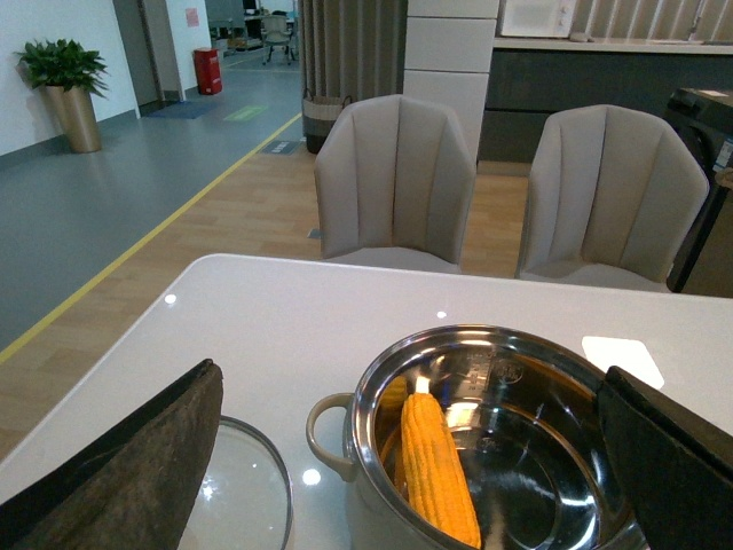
- Could you estimate how much farther the spot at [644, 258] is from the camera than the spot at [478, 495]? [m] Digits only.
= 0.96
- Could you estimate how much farther the spot at [364, 166] is from the camera than the pot @ [493, 448]? [m] Digits only.
= 0.98
- Could you estimate how much farther the spot at [601, 217] is from the camera than the spot at [196, 376]? [m] Digits only.
= 1.30
- What distance separates the spot at [601, 217] from the pot @ [493, 448]? [m] Digits only.
= 1.17
- Looking at this photo, what's the depth of the spot at [343, 254]? [m] Digits only.
= 1.51
- So how far away from us is the spot at [378, 107] in this picture? [m] Digits only.
= 1.39
